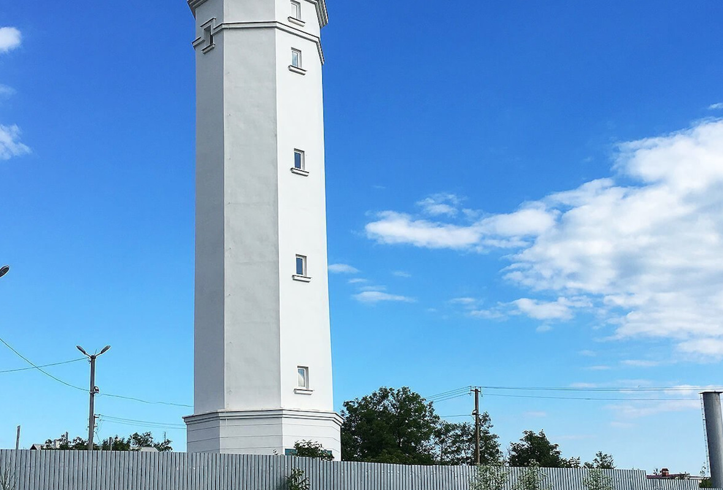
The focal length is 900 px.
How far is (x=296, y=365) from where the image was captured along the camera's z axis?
25.3 metres

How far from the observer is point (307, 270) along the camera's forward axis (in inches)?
1036

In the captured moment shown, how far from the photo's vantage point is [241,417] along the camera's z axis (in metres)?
24.7

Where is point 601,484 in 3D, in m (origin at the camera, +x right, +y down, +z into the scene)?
(6.36, 6.33, 23.66)

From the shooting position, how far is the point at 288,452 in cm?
2426

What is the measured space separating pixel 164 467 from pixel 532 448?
86.0 feet

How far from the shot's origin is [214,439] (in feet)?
81.5

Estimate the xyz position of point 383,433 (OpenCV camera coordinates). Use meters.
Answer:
(0.99, 8.09, 39.33)

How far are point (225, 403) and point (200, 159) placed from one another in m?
7.38

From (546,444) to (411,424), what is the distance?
303 inches

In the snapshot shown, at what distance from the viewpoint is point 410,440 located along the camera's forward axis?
130 feet

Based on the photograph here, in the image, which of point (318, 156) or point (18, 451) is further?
point (318, 156)

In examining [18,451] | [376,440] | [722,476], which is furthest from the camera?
[376,440]

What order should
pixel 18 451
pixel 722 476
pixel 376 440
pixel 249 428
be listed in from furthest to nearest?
1. pixel 376 440
2. pixel 722 476
3. pixel 249 428
4. pixel 18 451

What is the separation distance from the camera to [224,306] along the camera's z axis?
25.5 metres

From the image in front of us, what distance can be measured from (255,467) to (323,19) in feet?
50.8

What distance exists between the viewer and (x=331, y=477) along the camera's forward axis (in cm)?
2183

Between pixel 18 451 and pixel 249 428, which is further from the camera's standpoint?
pixel 249 428

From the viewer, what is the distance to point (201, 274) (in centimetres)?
2648

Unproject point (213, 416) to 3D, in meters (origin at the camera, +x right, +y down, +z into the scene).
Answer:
(-3.95, 4.60, 24.98)

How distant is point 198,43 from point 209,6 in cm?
124

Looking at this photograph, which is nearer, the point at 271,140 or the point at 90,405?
the point at 271,140

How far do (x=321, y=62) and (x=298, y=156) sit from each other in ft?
13.9
